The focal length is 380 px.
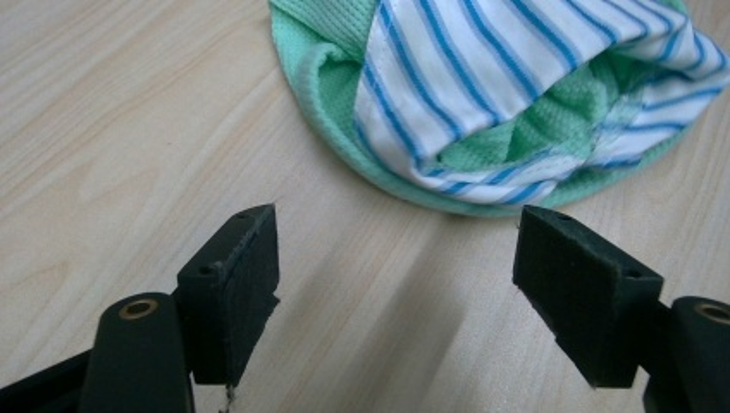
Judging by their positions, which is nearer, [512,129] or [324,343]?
[324,343]

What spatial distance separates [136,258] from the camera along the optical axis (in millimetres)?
125

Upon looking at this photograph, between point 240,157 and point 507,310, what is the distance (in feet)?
0.364

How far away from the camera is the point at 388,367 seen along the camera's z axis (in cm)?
11.8

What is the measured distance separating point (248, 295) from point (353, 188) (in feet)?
0.230

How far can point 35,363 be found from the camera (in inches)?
4.41

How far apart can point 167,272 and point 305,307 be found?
0.156 feet

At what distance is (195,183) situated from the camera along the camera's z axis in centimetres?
13.7

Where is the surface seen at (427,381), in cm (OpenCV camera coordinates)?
(2.0, 5.5, 11.7)

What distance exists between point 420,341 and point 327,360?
30 mm

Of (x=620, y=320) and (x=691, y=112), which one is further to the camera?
(x=691, y=112)

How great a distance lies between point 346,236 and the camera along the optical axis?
0.436 ft

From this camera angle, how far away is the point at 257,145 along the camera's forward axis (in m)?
0.144

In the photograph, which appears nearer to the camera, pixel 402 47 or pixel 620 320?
pixel 620 320

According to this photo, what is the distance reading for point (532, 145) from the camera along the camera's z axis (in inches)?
5.65

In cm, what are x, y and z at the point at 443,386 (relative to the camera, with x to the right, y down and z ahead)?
(2.5, 5.6, 11.7)

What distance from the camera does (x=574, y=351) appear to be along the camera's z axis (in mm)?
77

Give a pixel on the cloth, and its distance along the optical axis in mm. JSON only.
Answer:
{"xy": [517, 104], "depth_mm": 132}
